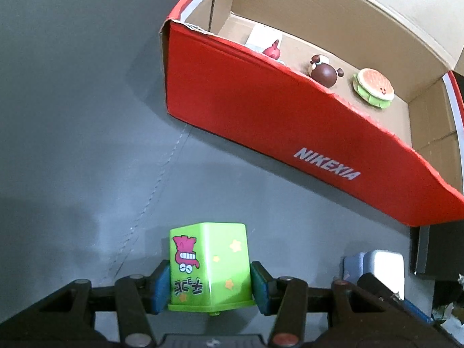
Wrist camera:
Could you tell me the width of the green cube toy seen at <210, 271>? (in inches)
roughly 1.7 in
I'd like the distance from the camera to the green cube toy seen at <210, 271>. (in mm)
roughly 124 mm
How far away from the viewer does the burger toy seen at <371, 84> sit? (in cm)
roughly 23.8 cm
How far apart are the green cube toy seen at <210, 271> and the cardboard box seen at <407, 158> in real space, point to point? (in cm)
roughly 15.3 cm
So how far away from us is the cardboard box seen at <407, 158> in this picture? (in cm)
roughly 13.6 cm
